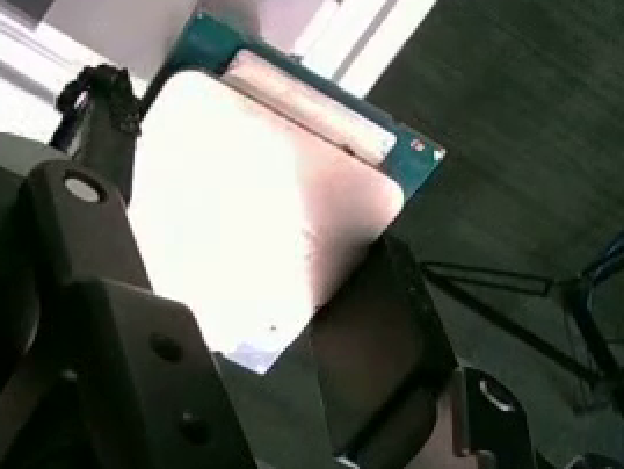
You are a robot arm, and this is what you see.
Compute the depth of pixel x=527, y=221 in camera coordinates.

1460 mm

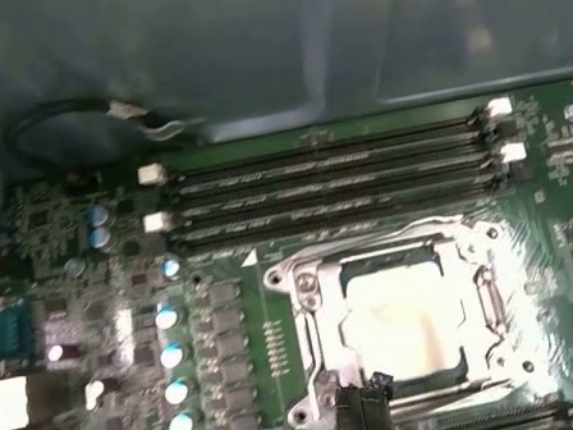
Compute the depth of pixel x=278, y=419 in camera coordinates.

204 mm

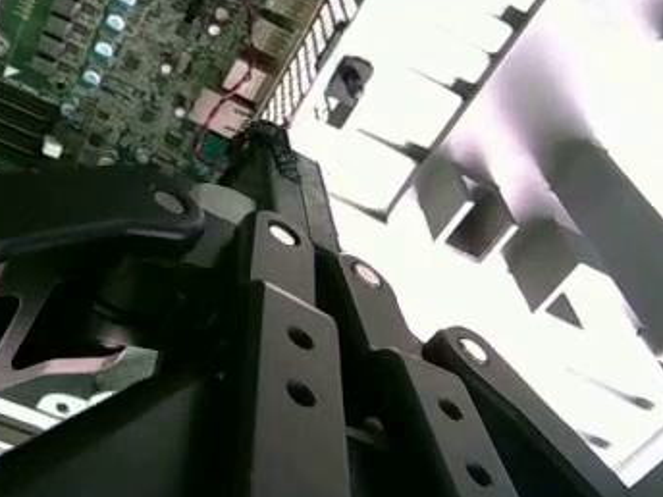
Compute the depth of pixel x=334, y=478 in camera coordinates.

77 mm

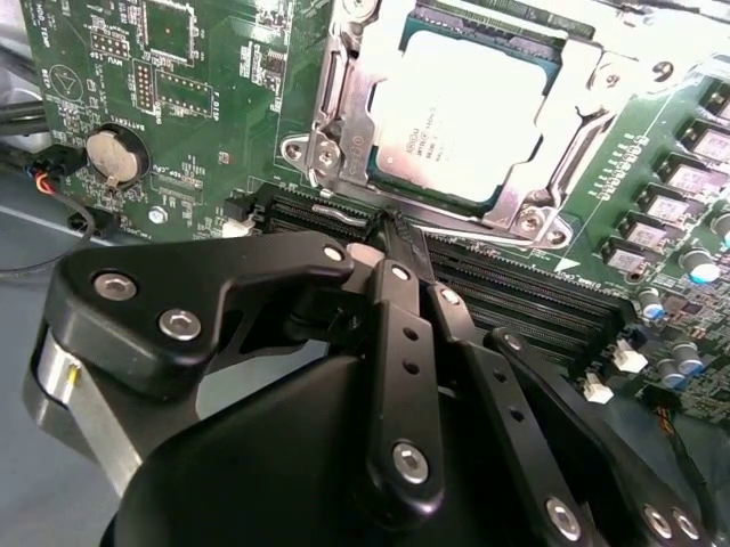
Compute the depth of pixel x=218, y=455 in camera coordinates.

61 mm

